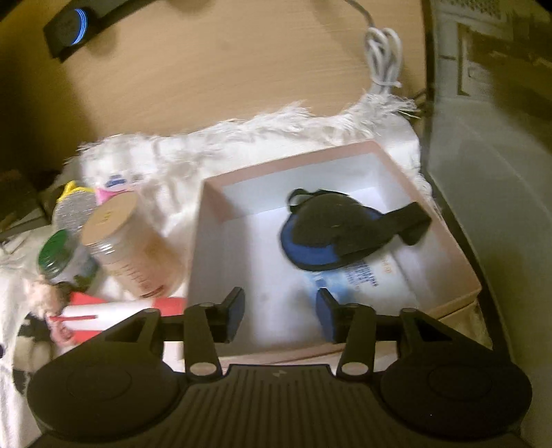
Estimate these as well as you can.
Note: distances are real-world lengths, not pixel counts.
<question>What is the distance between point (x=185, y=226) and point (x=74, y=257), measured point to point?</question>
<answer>0.159 m</answer>
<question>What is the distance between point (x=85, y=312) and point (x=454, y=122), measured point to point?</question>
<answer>0.404 m</answer>
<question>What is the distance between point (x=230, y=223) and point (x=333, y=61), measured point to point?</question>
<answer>0.227 m</answer>
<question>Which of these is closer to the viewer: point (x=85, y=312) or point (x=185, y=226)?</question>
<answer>Point (x=85, y=312)</answer>
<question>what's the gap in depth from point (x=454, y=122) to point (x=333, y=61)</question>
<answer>0.073 m</answer>
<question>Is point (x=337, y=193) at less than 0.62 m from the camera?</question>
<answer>Yes</answer>
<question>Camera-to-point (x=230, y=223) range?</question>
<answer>0.291 m</answer>
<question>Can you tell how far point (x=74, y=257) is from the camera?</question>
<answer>0.252 m</answer>
